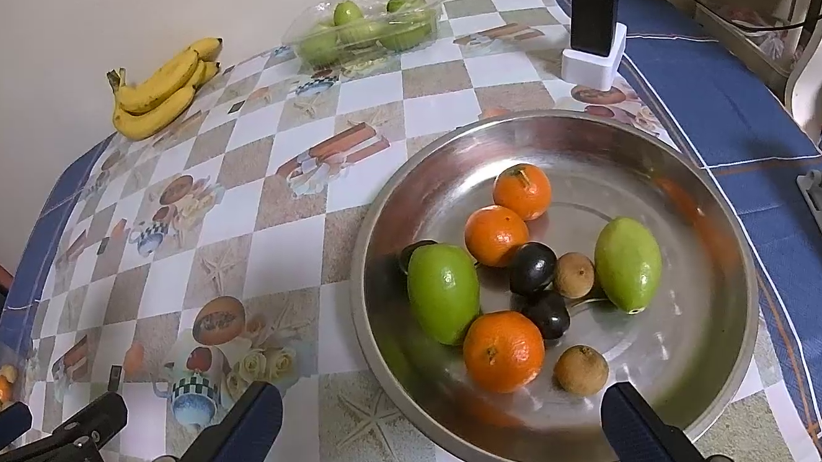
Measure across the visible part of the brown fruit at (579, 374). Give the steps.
Actual size ≈ 2.5 cm
Opposite edges: (570, 393), (593, 348)
Size in the image = sqrt((593 - 570)^2 + (393 - 348)^2) = 51 px
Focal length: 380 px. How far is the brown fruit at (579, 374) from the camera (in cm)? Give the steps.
Depth = focal length * actual size / size in the image = 380 * 2.5 / 51 = 18.6 cm
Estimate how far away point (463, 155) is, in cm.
25.3
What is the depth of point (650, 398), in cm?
17.4
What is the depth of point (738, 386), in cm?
13.8
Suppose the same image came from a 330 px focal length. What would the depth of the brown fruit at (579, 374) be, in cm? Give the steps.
Depth = focal length * actual size / size in the image = 330 * 2.5 / 51 = 16.2 cm
